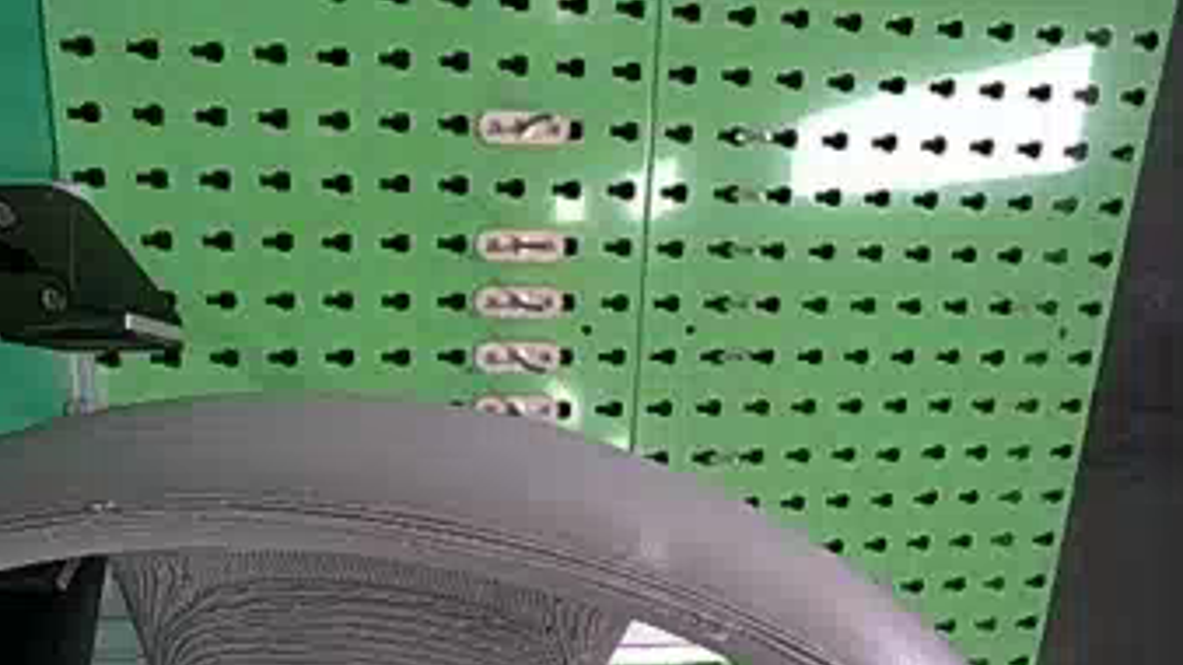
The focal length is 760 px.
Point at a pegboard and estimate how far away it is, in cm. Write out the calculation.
Pixel: (834, 190)
Edges: (187, 351), (1100, 351)
Apparent span = 1100 - 187 = 913 px
True span ≈ 89.8 cm
Depth = focal length × true span / apparent span = 760 × 89.8 / 913 = 74.8 cm
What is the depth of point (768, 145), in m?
0.681
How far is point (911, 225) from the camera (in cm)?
71.6
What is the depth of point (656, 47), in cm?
65.1
